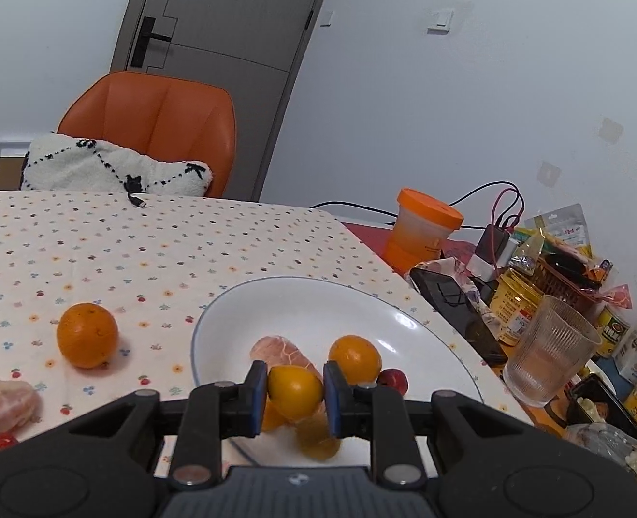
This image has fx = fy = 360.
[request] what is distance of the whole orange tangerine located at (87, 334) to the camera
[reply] about 17.5cm
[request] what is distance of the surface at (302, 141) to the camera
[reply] about 159.1cm
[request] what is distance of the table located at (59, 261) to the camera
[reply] about 26.4cm
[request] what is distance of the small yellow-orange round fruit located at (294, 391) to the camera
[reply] about 13.2cm
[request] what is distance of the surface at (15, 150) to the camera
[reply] about 108.1cm
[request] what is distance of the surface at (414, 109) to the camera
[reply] about 106.4cm
